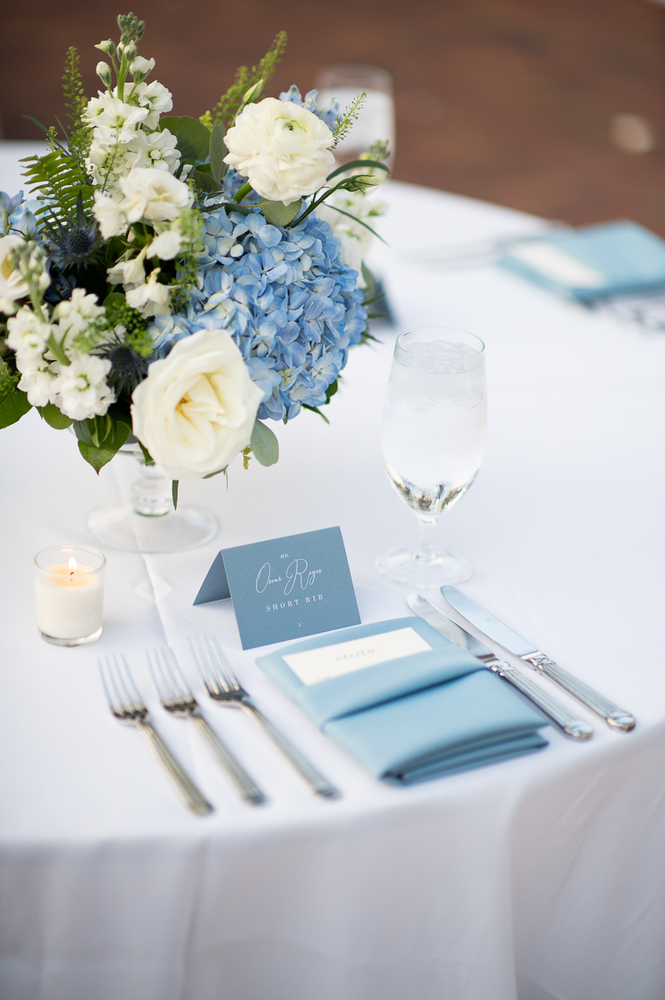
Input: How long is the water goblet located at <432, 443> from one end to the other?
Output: 19.1 cm
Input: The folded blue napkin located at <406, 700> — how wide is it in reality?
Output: 10.5 cm
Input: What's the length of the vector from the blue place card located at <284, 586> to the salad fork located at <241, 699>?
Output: 11.3 cm
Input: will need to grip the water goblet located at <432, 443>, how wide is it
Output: 7.5 cm
